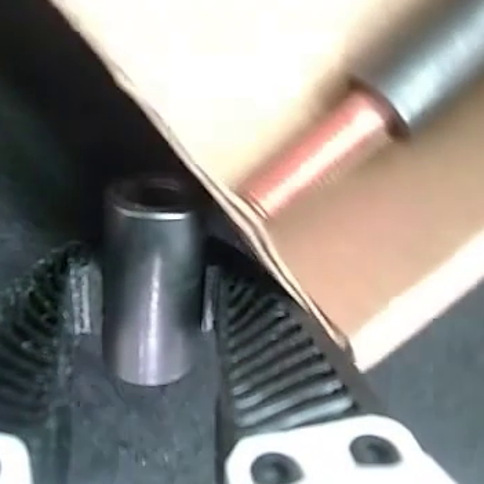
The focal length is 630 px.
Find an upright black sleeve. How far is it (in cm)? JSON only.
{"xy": [153, 233], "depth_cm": 11.2}
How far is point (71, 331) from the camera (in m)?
0.105
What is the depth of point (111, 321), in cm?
12.1
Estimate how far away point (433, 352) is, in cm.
16.8
